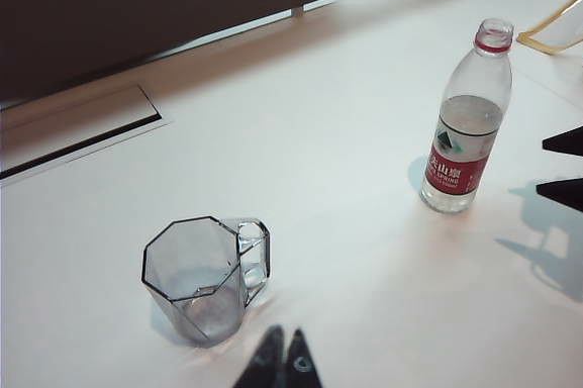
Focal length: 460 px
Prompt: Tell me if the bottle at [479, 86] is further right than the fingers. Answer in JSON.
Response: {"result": true}

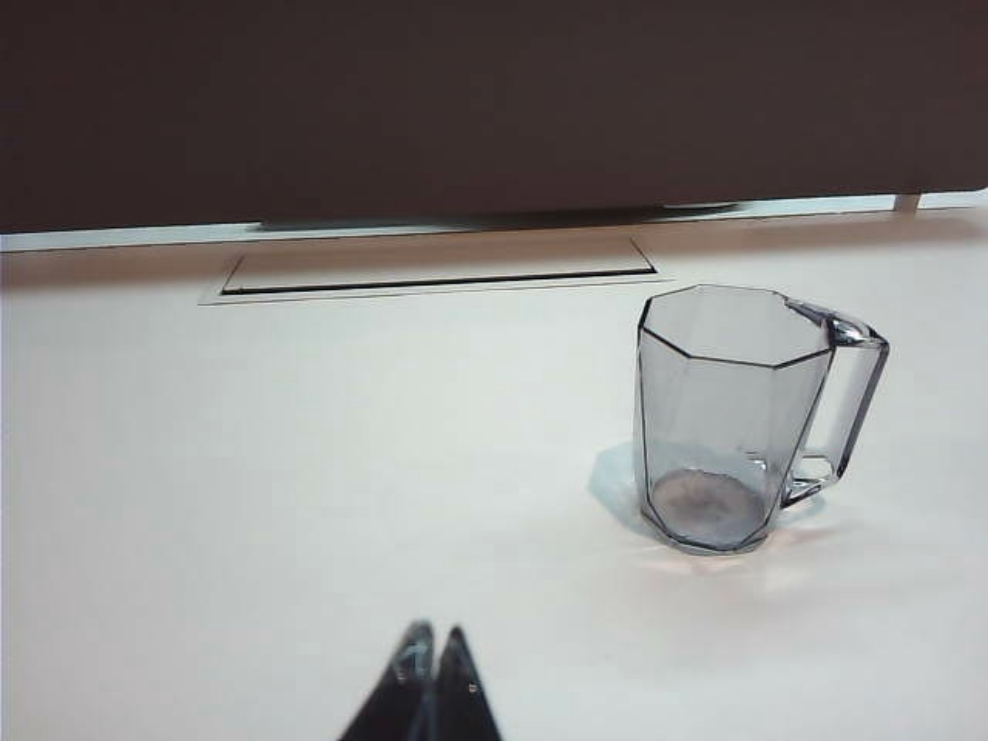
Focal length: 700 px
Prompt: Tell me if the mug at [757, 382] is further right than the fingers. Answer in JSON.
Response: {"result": true}

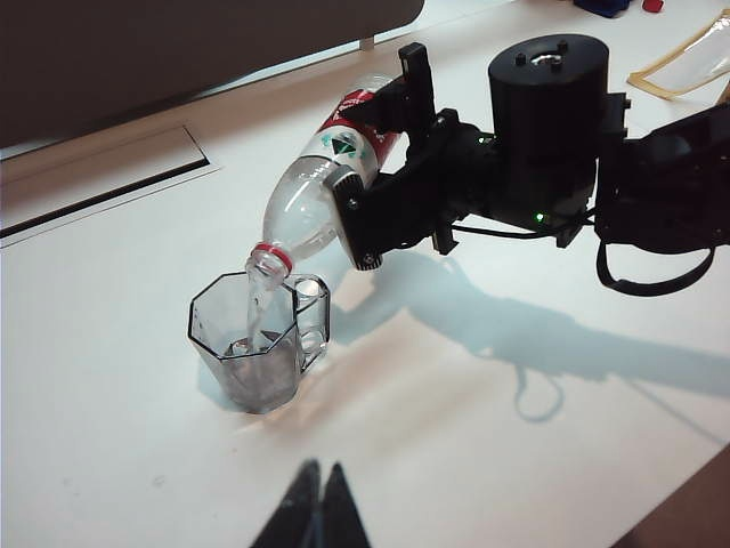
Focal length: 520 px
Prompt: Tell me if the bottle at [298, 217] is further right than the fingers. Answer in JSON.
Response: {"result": false}

